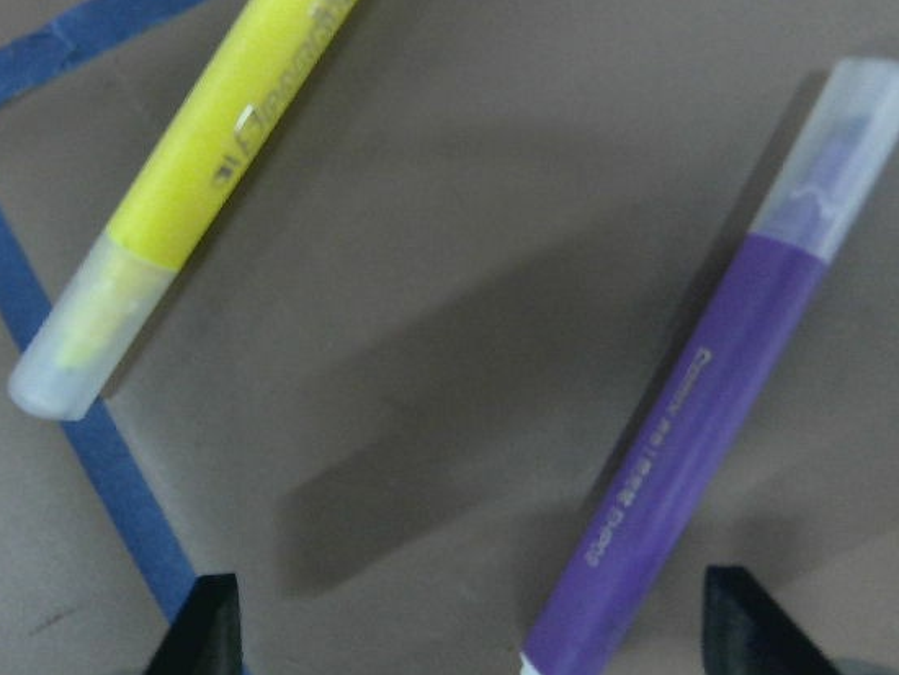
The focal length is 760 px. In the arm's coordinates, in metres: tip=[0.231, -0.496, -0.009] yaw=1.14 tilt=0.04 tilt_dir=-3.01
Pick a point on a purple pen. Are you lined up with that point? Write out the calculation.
Purple pen: at (863, 108)
Spot straight below the gripper: (467, 586)
Error right in the picture ≈ 0.073 m
Error up in the picture ≈ 0.095 m
Picture right, in the arm's axes = (cos(yaw), sin(yaw)) = (cos(1.14), sin(1.14)) = (0.418, 0.909)
Picture up, in the arm's axes = (-sin(yaw), cos(yaw)) = (-0.909, 0.418)
Move = error right · picture right + error up · picture up = 0.073 · (0.418, 0.909) + 0.095 · (-0.909, 0.418) = (-0.056, 0.106) m
Goal = tip + move = (0.231, -0.496) + (-0.056, 0.106) = (0.175, -0.390) m
Distance to move = √((-0.056)² + 0.106²) = 0.120 m
Lined up (within 0.02 m)? 0.120 ≥ 0.02, so no
